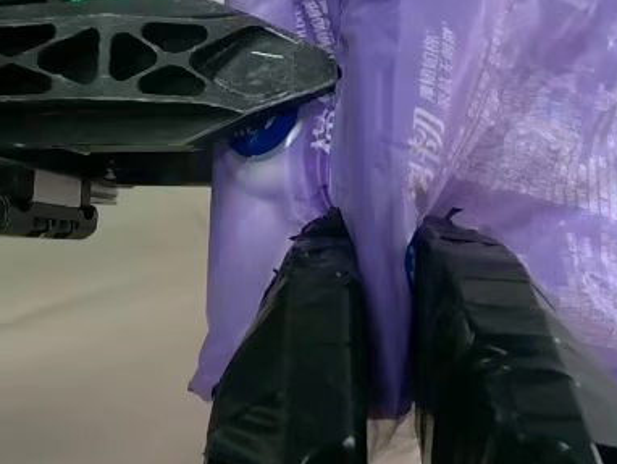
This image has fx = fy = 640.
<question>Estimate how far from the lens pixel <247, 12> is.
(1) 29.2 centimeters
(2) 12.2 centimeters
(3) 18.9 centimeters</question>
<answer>2</answer>
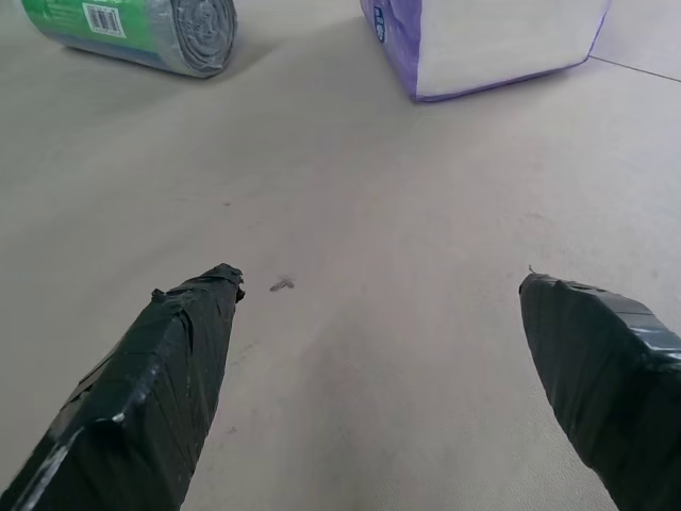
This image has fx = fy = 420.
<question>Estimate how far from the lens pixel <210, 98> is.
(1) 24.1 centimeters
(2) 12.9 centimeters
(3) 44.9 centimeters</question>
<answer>1</answer>
